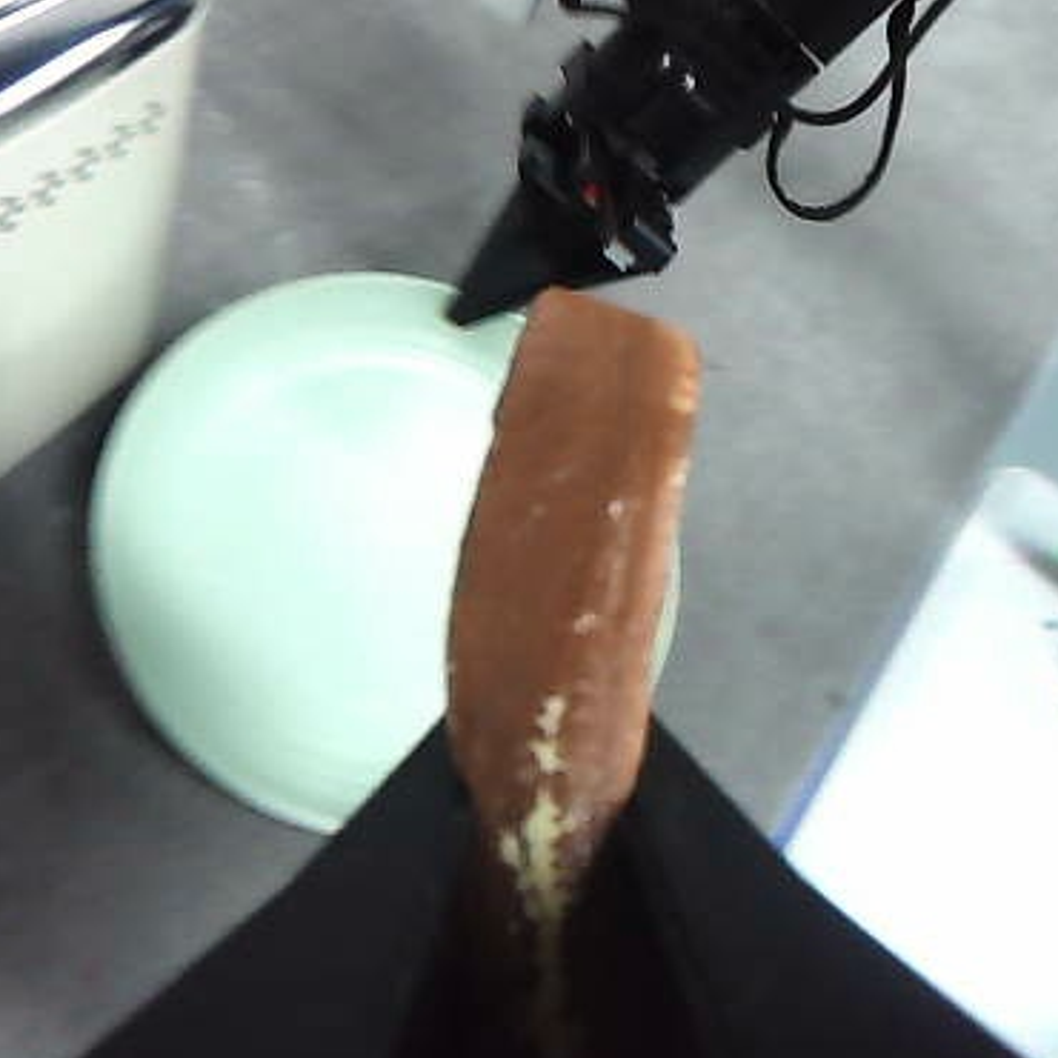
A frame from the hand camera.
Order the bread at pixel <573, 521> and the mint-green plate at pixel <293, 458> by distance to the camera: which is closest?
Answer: The bread.
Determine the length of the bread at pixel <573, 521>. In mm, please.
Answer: Roughly 50 mm.
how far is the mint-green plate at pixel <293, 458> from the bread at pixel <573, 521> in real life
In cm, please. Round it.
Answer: Roughly 41 cm.
